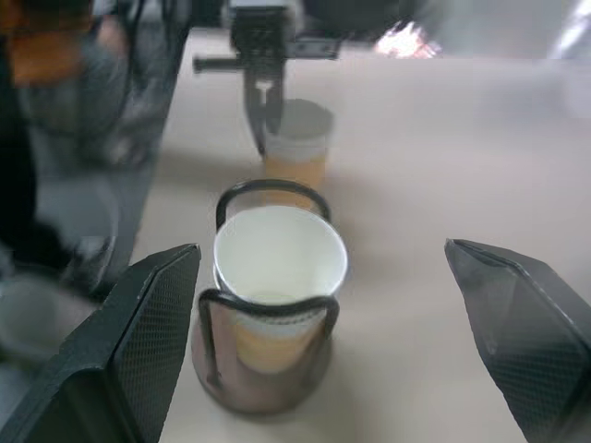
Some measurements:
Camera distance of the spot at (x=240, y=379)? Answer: Approx. 0.253 metres
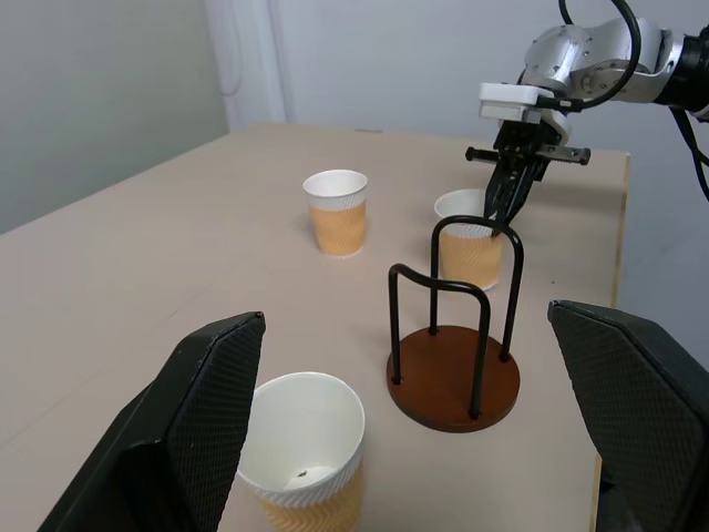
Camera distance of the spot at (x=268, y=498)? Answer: Approx. 0.204 metres
